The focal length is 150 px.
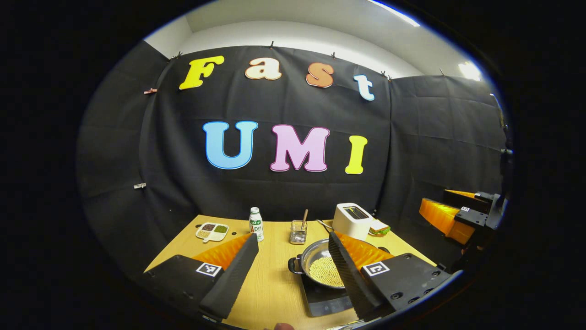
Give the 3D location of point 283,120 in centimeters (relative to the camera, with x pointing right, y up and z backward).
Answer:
(-5.1, 32.0, -83.8)

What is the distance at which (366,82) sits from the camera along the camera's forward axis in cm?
88.3

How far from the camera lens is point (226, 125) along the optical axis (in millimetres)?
774

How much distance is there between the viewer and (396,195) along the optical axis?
3.036ft

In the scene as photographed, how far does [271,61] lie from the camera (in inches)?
29.96

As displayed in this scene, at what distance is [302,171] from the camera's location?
90.0cm

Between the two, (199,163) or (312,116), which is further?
(312,116)

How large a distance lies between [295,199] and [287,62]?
1.08 meters

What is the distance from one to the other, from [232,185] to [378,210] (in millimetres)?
1168

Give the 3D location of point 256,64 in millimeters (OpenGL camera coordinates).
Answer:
(-242, 797, -745)

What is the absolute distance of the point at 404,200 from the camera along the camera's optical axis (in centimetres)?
84.1

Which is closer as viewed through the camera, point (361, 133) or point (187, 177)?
point (187, 177)

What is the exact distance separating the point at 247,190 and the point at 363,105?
1.06 meters

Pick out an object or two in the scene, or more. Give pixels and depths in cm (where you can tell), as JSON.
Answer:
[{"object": "black induction cooktop", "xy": [322, 300]}, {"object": "wooden table", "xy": [270, 283]}, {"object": "sandwich", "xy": [379, 227], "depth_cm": 58.7}, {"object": "white toaster", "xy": [351, 221], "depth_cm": 54.2}, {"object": "steel pot", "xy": [320, 266], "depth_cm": 38.1}, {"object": "small white bottle", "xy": [257, 223], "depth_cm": 58.5}]

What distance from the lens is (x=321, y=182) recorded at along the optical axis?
0.93 m

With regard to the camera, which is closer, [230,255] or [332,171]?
[230,255]

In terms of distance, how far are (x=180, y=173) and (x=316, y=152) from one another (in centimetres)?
88.3

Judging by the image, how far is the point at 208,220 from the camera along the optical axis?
0.72m
